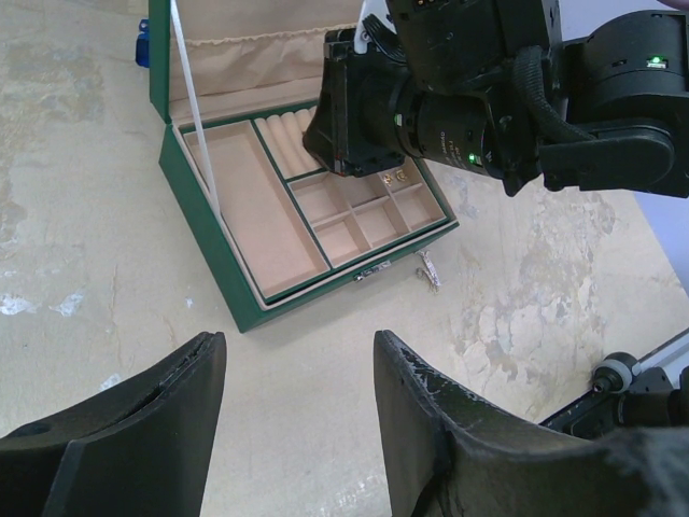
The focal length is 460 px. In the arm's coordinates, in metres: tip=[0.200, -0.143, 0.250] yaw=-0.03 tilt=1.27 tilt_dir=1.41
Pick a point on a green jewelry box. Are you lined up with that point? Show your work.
Green jewelry box: pixel (313, 228)
Where the gripper would land, going straight down: (189, 411)
Offset right in the picture ≈ 0.076 m
Offset up in the picture ≈ 0.143 m
Picture right, in the arm's axes = (cos(yaw), sin(yaw)) = (cos(-0.03), sin(-0.03)) = (1.000, -0.030)
Picture up, in the arm's axes = (-sin(yaw), cos(yaw)) = (0.030, 1.000)
Move = offset right × picture right + offset up × picture up = 0.076 × (1.000, -0.030) + 0.143 × (0.030, 1.000) = (0.080, 0.141) m
New position = tip + move = (0.200, -0.143) + (0.080, 0.141) = (0.280, -0.002) m
Length of the move = √(0.080² + 0.141²) = 0.162 m
Lined up (within 0.02 m)? 0.162 ≥ 0.02, so no
